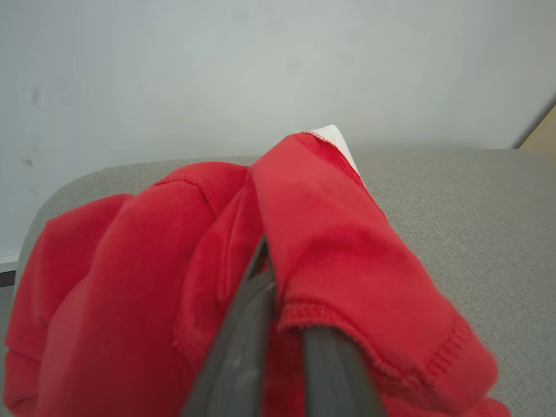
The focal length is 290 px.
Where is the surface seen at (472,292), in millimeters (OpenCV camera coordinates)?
(145, 62, 193)

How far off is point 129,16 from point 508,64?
0.65 meters

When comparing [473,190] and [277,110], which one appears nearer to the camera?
[473,190]

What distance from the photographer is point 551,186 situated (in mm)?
353

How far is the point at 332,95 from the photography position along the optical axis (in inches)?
18.26

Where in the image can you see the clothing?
[126, 289]

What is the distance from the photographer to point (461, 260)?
0.710ft

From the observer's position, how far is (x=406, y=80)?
0.49 metres

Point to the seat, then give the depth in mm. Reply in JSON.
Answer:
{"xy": [503, 244], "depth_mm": 241}

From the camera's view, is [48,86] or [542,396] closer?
[542,396]

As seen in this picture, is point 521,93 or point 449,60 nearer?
point 449,60

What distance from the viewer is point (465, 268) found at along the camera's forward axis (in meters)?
0.21

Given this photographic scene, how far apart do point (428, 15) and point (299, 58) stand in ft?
0.68

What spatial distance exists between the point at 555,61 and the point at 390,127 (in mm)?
408

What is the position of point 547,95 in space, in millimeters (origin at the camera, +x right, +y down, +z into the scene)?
(647, -274, 631)

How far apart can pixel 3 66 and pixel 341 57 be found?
0.41 meters

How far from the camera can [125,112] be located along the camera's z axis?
38.3 cm

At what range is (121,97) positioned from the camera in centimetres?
37.0

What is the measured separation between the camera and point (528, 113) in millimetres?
656
